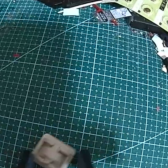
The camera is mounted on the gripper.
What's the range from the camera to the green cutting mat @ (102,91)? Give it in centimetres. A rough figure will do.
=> roughly 14 cm
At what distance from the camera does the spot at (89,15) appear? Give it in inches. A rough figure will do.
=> roughly 7 in
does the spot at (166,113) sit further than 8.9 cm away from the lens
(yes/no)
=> yes
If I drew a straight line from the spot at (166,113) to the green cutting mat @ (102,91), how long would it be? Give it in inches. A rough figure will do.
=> roughly 2 in
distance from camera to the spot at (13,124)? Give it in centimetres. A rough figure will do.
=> roughly 13 cm
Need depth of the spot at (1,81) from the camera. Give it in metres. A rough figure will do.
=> roughly 0.14 m
